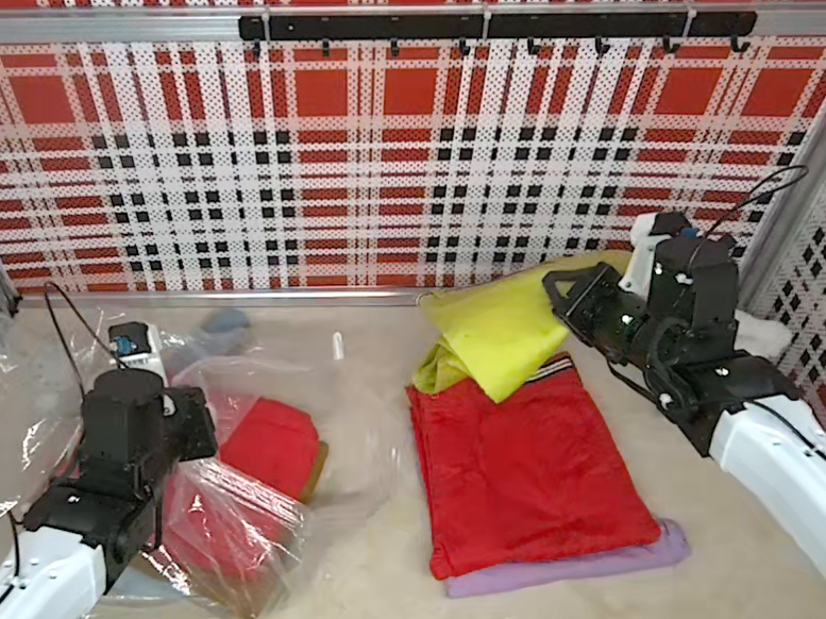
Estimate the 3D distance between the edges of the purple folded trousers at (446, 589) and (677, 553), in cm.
28.1
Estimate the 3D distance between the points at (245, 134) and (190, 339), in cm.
29.1
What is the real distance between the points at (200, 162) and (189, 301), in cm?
28.1
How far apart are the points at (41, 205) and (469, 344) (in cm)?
70.1
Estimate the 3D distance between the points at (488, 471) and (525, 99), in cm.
49.1
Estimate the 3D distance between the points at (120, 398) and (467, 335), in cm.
36.8
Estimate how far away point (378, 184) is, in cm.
114.0
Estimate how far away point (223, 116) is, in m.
1.042
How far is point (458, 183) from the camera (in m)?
1.144
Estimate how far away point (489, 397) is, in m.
0.816
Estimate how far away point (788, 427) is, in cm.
55.7
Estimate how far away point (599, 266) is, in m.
0.731
